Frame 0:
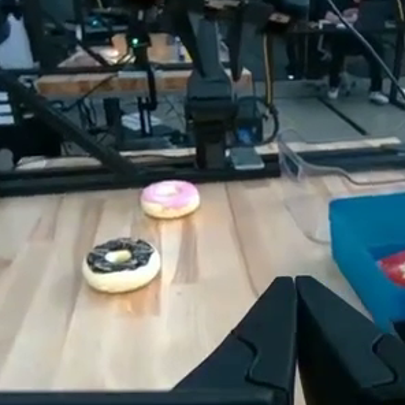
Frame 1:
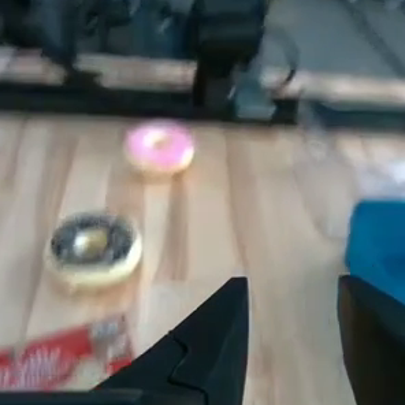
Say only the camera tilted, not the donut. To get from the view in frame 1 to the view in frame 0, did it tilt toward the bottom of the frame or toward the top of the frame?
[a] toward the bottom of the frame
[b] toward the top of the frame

[b]

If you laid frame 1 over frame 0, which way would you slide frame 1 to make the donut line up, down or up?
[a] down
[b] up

[a]

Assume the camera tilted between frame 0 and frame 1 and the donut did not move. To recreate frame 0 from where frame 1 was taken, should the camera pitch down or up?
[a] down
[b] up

[b]

